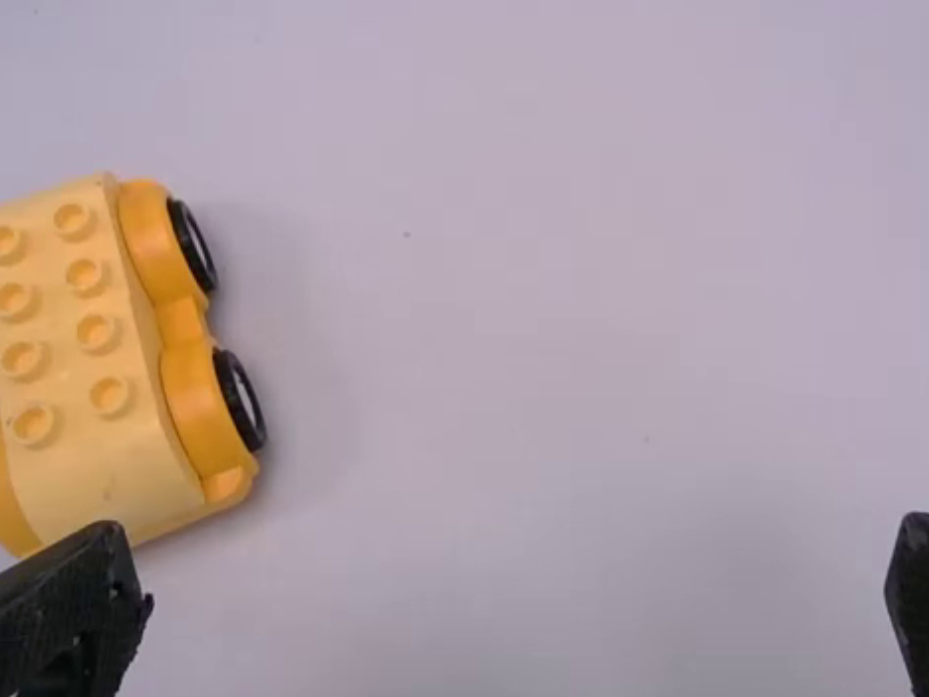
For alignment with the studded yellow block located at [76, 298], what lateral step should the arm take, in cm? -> left: 10.0
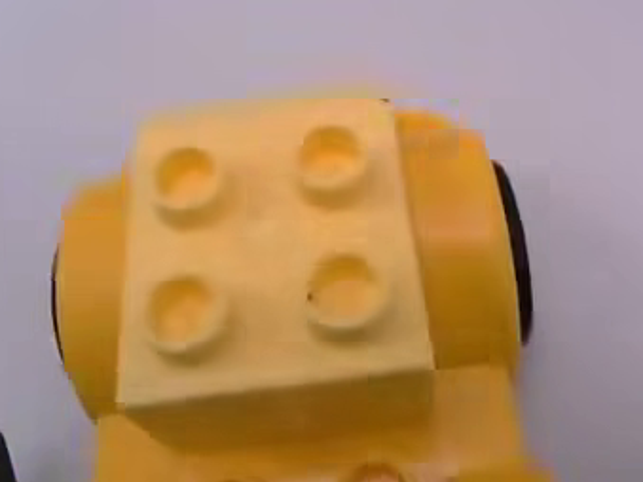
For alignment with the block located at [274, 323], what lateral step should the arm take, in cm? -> left: 1.0
